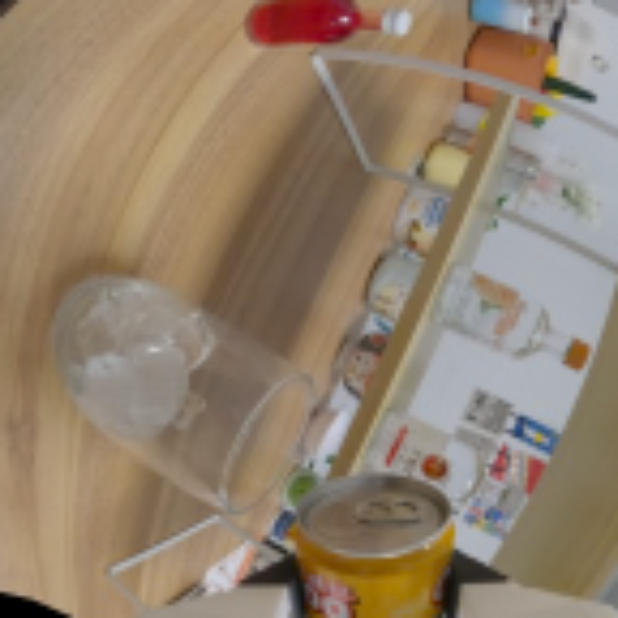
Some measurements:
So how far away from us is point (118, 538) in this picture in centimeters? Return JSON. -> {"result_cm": 25}
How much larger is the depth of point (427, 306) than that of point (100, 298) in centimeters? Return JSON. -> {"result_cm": 3}
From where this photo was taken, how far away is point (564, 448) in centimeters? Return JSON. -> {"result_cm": 27}
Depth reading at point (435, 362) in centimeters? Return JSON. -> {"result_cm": 189}
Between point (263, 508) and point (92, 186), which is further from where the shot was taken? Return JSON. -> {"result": "point (263, 508)"}
